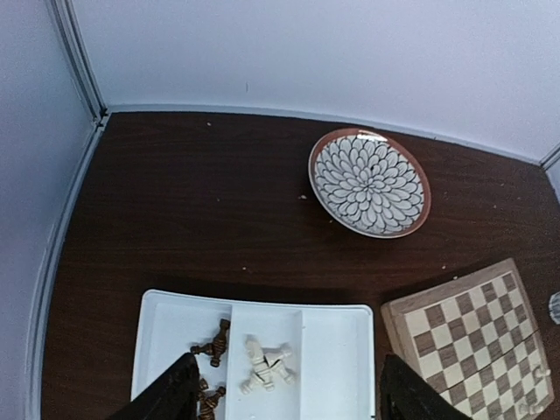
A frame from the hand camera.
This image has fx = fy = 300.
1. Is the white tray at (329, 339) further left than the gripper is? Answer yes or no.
No
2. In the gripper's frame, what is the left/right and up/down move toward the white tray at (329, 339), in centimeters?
Right: 4.8 cm; down: 19.1 cm
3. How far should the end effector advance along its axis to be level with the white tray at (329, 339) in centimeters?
18.9 cm
